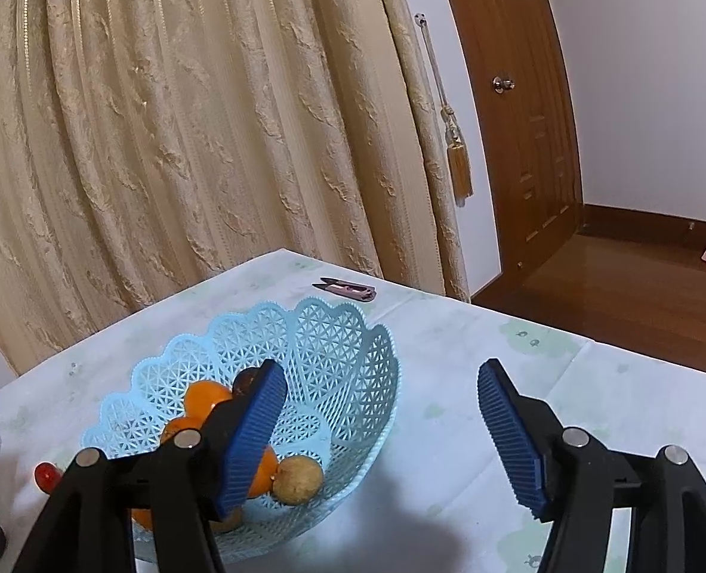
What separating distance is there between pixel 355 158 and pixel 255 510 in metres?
0.837

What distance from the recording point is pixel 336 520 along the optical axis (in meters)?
0.160

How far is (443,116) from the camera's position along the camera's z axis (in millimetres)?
1103

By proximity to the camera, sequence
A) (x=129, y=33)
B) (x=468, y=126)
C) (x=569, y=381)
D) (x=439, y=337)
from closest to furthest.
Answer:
(x=569, y=381), (x=439, y=337), (x=129, y=33), (x=468, y=126)

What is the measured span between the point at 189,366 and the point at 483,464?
22.5 centimetres

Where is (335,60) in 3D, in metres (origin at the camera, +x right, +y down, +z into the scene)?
(-0.051, -0.554, 0.780)

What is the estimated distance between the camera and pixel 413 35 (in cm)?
78.2

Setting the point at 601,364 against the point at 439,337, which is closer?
the point at 601,364

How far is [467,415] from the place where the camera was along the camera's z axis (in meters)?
0.201

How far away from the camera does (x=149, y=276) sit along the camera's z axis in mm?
704

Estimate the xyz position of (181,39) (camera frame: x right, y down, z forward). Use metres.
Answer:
(-0.387, -0.530, 0.600)

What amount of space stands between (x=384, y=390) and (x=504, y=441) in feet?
0.352

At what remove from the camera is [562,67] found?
159.2 cm

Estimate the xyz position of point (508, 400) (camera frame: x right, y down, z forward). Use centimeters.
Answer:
(4.1, 3.1, 8.9)

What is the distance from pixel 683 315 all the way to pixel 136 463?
1760mm

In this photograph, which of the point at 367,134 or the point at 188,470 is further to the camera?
the point at 367,134

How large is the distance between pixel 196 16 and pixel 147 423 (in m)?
0.815

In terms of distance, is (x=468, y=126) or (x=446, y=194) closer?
(x=446, y=194)

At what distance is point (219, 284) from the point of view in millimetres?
518

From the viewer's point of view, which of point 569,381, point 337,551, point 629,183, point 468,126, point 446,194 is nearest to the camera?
point 337,551

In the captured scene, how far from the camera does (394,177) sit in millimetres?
875

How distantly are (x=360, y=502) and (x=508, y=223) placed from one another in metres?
1.525

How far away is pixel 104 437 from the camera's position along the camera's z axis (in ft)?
0.624
